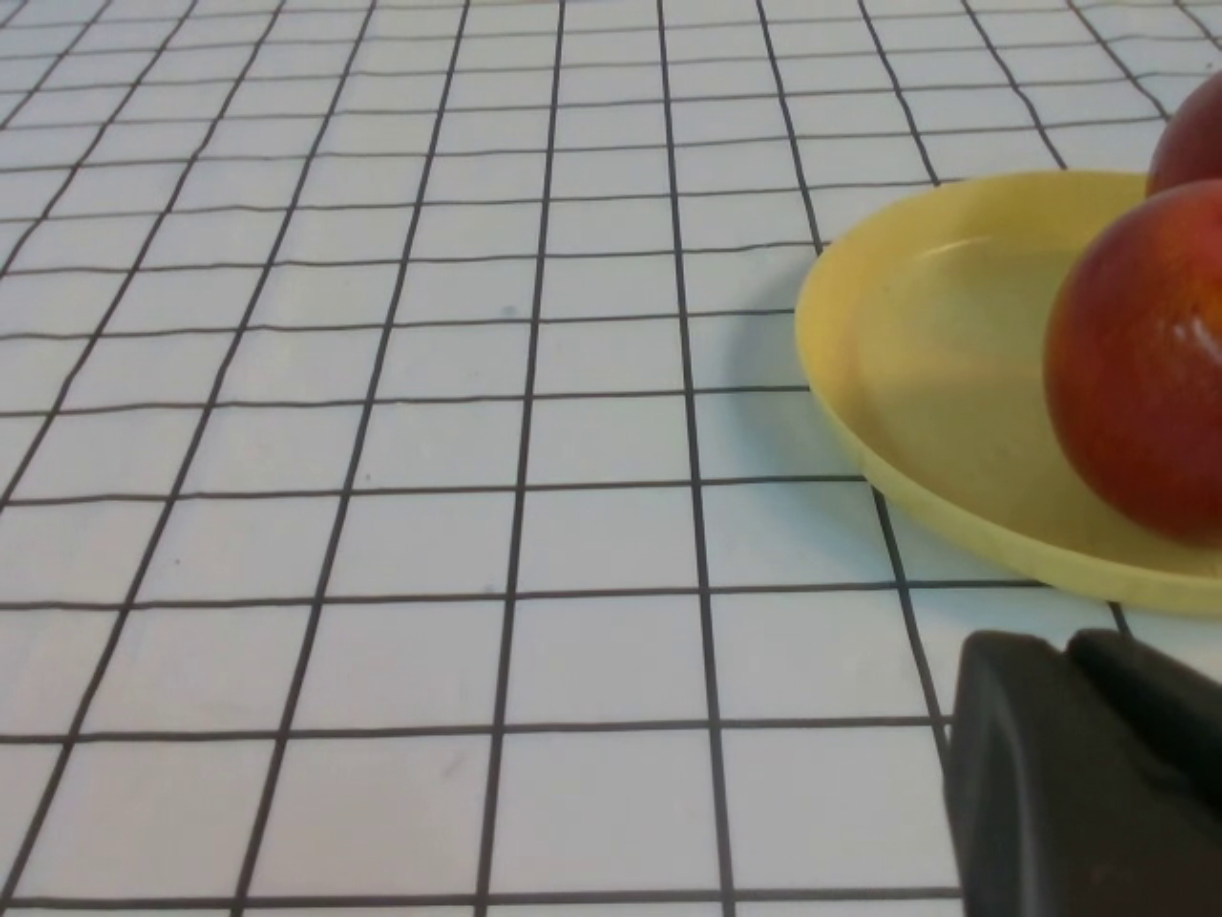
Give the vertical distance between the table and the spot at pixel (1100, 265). Its height is 64 mm.
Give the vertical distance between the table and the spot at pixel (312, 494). It's 0 mm up.
